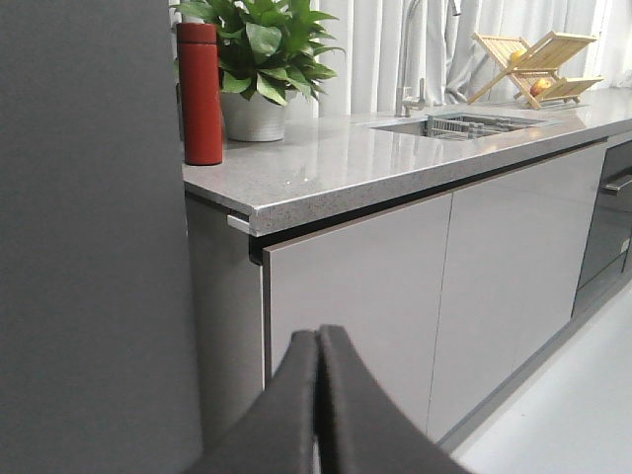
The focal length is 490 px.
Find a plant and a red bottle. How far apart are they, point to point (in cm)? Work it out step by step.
Plant: pixel (262, 50), depth ≈ 100.7 cm
Red bottle: pixel (200, 94), depth ≈ 85.8 cm
Difference in the image plane ≈ 15.9 cm
Depth difference = 100.7 - 85.8 = 14.9 cm
Total distance = √(difference in the image plane² + depth difference²) = √(15.9² + 14.9²) = 21.8 cm
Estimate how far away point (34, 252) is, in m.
0.535
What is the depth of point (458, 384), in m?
1.362
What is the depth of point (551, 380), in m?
1.857
